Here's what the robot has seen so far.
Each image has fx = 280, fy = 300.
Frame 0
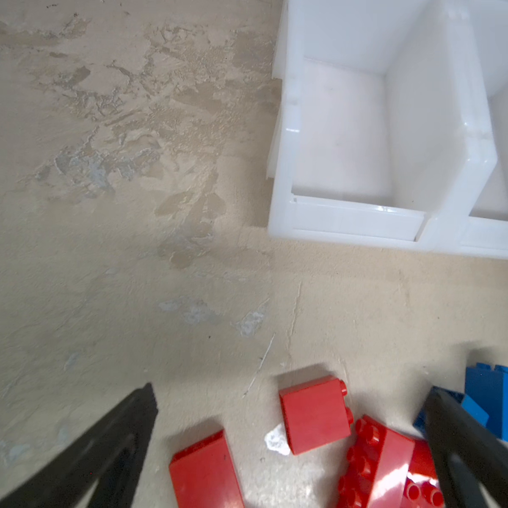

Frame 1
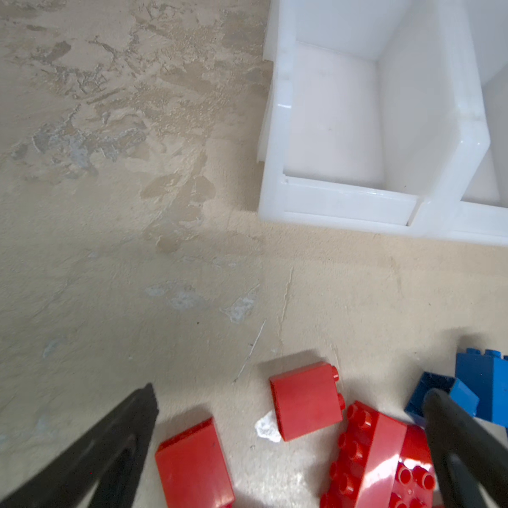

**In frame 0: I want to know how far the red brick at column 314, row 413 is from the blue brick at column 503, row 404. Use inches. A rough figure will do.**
5 inches.

